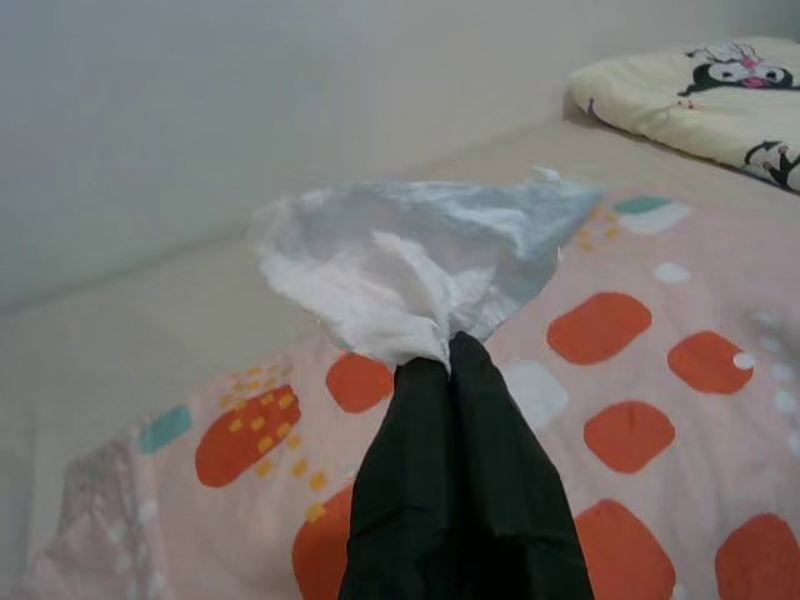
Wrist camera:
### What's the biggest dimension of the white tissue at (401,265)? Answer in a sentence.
The longest side of the white tissue at (401,265) is approximately 6.5 cm.

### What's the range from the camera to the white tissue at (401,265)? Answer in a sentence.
Relative to the camera, the white tissue at (401,265) sits at a depth of 11.2 cm.

